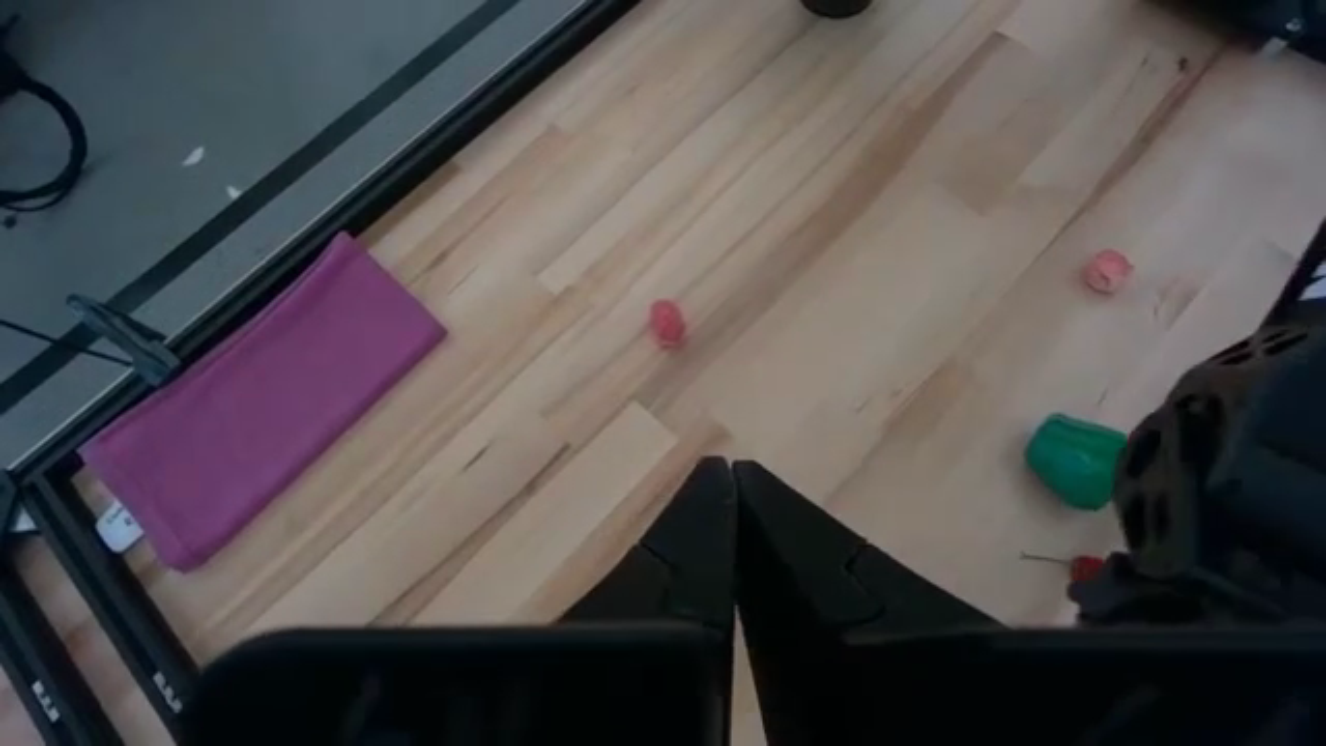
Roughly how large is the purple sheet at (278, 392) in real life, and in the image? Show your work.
True size ~ 22.1 cm
Edge pixels: (133, 512), (403, 289)
Apparent size = sqrt((403 - 133)**2 + (512 - 289)**2) = 350 px
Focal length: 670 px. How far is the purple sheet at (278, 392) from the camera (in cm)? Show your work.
Distance from the camera = focal length * true size / apparent size = 670 * 22.1 / 350 = 42.3 cm
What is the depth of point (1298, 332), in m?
0.19
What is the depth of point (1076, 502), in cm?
38.3
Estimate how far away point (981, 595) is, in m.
0.39
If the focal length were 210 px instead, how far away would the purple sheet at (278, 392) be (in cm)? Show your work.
Distance from the camera = focal length * true size / apparent size = 210 * 22.1 / 350 = 13.3 cm
